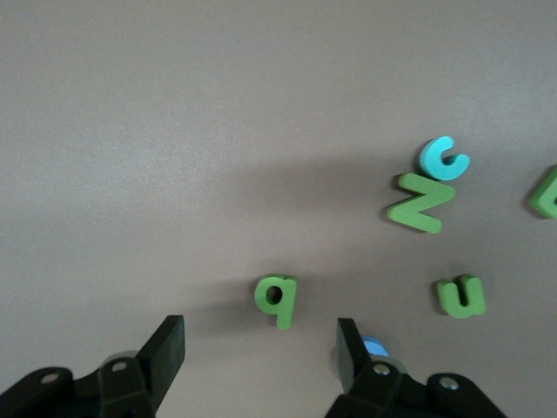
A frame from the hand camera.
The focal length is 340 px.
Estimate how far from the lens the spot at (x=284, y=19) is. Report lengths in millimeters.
roughly 192 mm

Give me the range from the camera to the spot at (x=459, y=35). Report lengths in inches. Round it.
roughly 8 in

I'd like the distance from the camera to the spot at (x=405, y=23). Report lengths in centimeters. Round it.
roughly 19 cm

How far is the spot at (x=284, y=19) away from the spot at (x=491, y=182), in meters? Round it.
roughly 0.16 m

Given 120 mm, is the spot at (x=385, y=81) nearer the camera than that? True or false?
false

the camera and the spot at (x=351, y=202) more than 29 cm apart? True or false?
false

